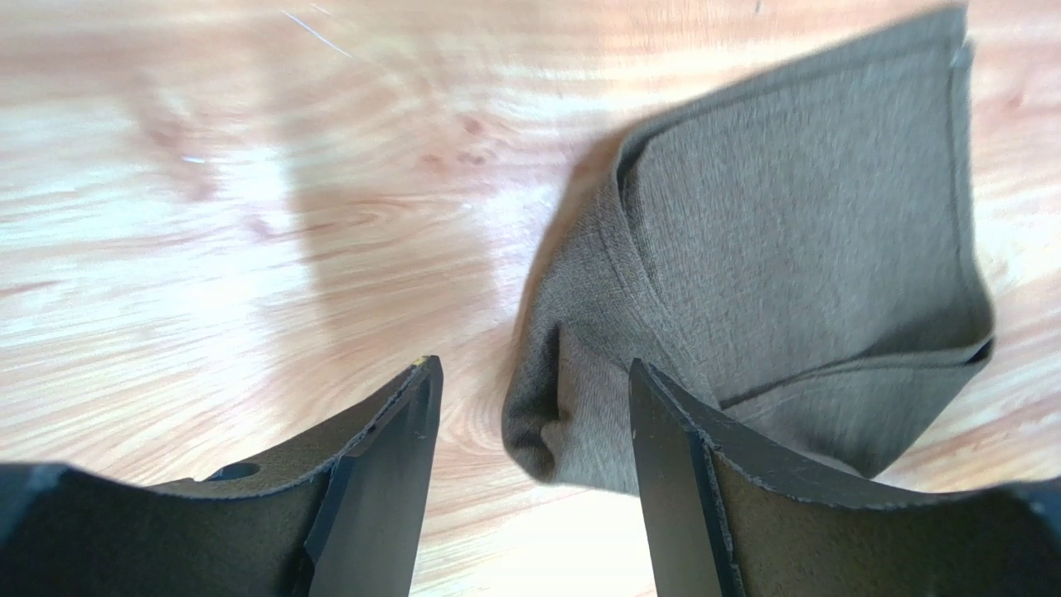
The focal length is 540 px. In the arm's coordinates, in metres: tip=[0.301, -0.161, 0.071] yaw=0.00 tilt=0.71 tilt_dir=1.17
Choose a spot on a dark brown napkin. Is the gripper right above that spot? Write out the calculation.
Dark brown napkin: at (764, 266)
Where the gripper would land: (485, 317)
Gap right in the picture ≈ 0.130 m
Gap up in the picture ≈ 0.014 m
Picture right, in the arm's axes = (cos(yaw), sin(yaw)) = (cos(0.00), sin(0.00)) = (1.000, 0.000)
Picture up, in the arm's axes = (-sin(yaw), cos(yaw)) = (0.000, 1.000)
Move = gap right × picture right + gap up × picture up = 0.130 × (1.000, 0.000) + 0.014 × (0.000, 1.000) = (0.130, 0.014) m
Goal = tip + move = (0.301, -0.161) + (0.130, 0.014) = (0.431, -0.147) m
Distance to move = √(0.130² + 0.014²) = 0.131 m
Lined up (within 0.02 m)? 0.131 ≥ 0.02, so no
